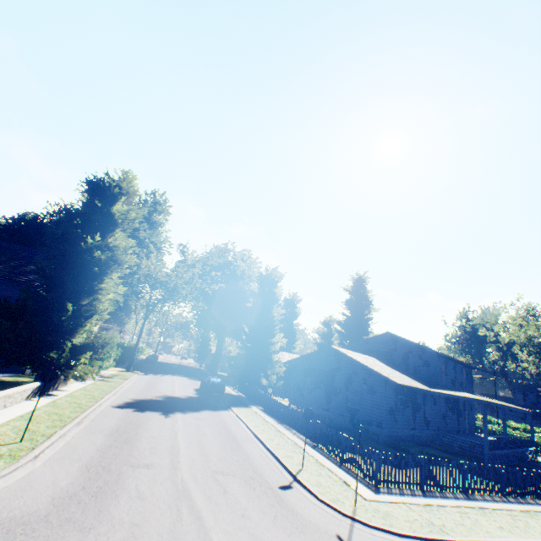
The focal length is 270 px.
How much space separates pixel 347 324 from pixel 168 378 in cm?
3444

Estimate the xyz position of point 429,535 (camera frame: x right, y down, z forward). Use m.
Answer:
(4.68, 7.79, 7.95)

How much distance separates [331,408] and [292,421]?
5932mm

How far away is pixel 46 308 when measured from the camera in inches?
655

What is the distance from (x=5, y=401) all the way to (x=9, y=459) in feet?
18.2

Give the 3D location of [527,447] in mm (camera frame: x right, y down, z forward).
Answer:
(24274, 16756, 25594)

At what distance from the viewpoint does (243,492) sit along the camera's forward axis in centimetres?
856

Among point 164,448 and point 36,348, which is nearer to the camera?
point 164,448

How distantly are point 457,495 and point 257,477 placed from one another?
29.9ft

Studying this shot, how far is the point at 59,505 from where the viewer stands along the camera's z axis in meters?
6.25

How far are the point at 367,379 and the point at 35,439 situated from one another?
68.1 ft

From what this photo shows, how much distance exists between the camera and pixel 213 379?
28484mm

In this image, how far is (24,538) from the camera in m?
5.10

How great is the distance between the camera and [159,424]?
14.0m

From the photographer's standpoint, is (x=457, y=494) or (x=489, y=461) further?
(x=489, y=461)

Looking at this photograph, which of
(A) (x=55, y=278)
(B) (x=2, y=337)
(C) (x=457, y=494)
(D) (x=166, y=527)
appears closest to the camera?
(D) (x=166, y=527)

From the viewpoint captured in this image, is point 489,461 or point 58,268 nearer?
point 58,268

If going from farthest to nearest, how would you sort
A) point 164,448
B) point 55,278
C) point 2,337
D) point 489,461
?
point 489,461 → point 55,278 → point 2,337 → point 164,448

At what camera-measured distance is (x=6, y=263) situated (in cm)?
2669

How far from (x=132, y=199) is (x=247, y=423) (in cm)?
1854

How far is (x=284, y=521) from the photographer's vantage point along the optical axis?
738 cm

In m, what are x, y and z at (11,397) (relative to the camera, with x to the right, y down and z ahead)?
(-11.40, 5.60, 11.91)

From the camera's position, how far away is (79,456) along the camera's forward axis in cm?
884
